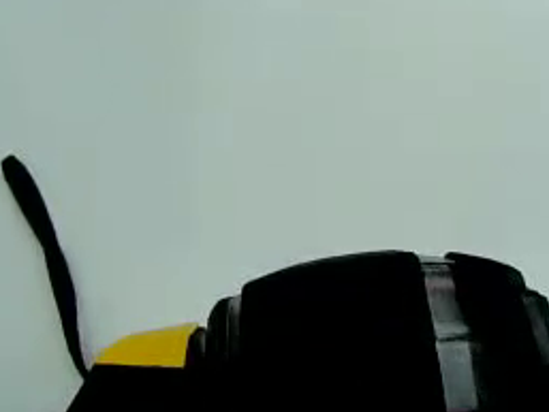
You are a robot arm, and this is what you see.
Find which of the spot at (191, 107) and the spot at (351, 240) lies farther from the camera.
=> spot at (191, 107)
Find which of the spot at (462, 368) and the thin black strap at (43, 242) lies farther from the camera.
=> thin black strap at (43, 242)
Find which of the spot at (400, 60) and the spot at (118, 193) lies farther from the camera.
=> spot at (400, 60)
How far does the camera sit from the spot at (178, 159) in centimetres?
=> 22.2
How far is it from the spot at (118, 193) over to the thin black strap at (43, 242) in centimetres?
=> 4.6
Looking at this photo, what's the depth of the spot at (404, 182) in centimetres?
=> 20.1
